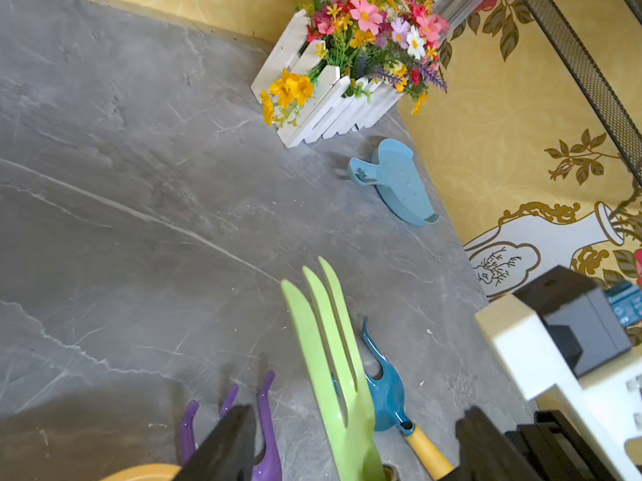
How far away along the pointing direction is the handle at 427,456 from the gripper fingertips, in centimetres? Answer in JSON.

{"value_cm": 16}

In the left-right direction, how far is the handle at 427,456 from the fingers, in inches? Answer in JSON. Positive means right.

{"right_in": 3}

